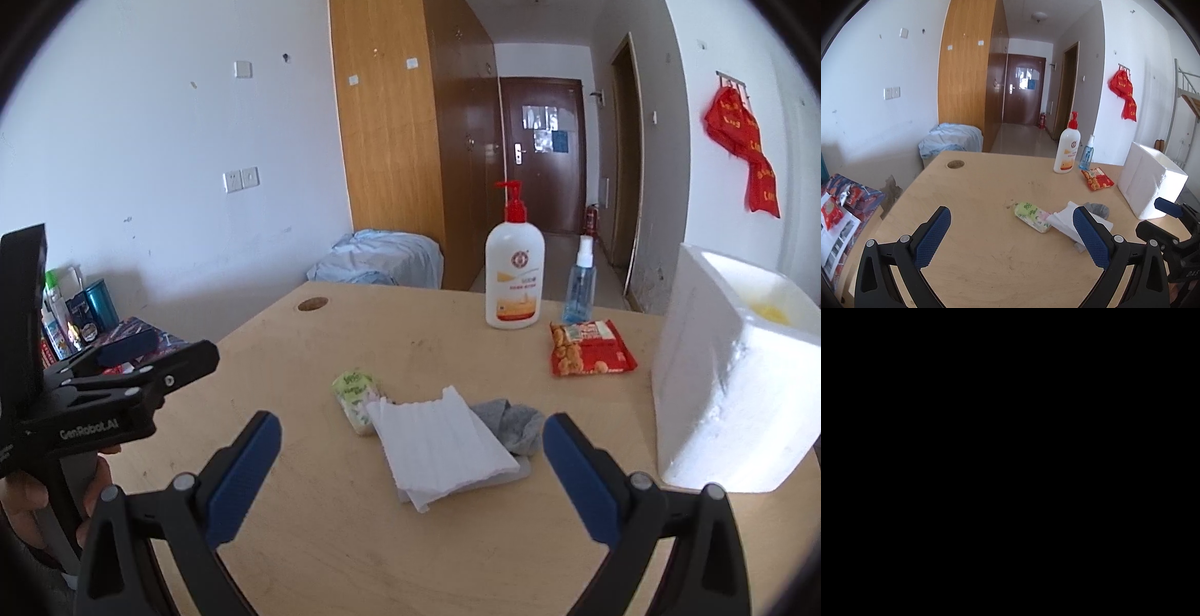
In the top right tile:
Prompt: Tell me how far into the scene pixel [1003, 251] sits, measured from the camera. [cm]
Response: Estimated at 22 centimetres.

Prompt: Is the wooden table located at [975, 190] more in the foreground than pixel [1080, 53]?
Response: yes

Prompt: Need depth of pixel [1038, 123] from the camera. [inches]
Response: Somewhere near 154 inches.

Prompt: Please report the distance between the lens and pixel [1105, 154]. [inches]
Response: Maybe 63 inches.

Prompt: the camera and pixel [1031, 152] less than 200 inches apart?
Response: yes

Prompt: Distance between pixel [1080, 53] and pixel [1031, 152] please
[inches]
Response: Estimated: 74 inches.

